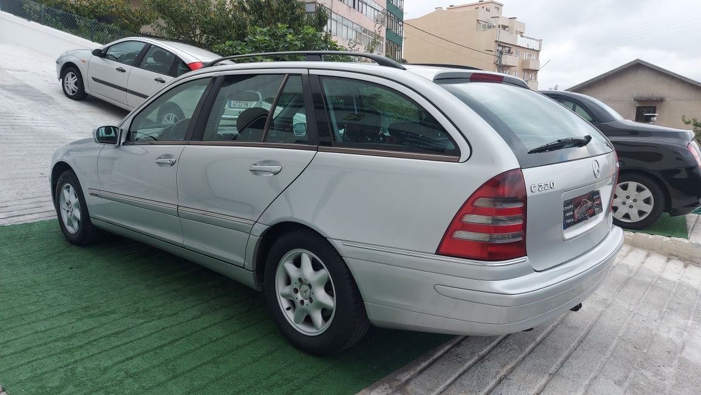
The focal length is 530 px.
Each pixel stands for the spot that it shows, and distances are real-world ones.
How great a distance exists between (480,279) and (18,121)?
9.24 meters

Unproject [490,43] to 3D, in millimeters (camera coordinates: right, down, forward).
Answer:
(19285, -21159, 72312)

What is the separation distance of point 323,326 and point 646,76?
32831 millimetres

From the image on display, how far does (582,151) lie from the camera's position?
2.82 meters

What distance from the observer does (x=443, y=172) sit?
2404 millimetres

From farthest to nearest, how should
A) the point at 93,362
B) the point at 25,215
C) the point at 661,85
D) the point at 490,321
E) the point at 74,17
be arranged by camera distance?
the point at 661,85 > the point at 74,17 > the point at 25,215 > the point at 93,362 > the point at 490,321

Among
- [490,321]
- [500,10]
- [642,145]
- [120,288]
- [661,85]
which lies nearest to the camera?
[490,321]

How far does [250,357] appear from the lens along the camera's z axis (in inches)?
117

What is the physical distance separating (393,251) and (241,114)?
1.52 meters

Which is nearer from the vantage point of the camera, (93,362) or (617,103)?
(93,362)

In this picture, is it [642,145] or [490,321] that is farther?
[642,145]

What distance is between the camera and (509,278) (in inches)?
92.7

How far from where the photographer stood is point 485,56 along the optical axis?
73.0 metres

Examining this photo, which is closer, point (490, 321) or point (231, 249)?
point (490, 321)

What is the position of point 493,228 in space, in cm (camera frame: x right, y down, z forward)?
(63, 14, 233)

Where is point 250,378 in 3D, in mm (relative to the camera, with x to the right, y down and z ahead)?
(-525, 948, 2752)

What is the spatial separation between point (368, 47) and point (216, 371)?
45.0 ft

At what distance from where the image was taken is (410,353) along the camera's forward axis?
3.11m

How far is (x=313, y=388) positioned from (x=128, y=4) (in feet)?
71.4

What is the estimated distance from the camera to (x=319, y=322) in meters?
2.90

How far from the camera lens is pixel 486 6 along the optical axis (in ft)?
247

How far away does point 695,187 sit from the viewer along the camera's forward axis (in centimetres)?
609

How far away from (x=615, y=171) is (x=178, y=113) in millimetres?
2964
